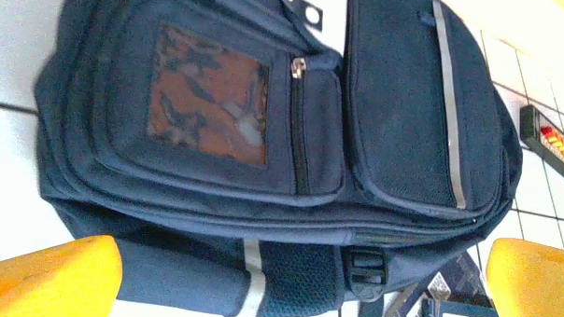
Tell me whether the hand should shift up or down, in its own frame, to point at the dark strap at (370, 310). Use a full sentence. In the gripper's frame, the vertical direction toward the dark strap at (370, 310) is down.
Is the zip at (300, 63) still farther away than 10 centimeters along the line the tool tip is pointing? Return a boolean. true
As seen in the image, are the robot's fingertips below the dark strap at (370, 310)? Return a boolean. False.
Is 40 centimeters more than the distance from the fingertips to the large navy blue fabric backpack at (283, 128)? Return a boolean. true
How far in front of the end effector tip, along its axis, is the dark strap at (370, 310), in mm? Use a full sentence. Counting only the direction the gripper points, the dark strap at (370, 310) is ahead of the jaw tips by 144 millimeters.
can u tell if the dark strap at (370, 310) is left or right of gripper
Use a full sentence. From the hand's current position, the dark strap at (370, 310) is to the right.
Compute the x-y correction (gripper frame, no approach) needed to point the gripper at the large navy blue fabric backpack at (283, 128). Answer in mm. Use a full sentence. To center the large navy blue fabric backpack at (283, 128) on the tool axis, the gripper moves 12 millimeters to the left and 48 millimeters down.
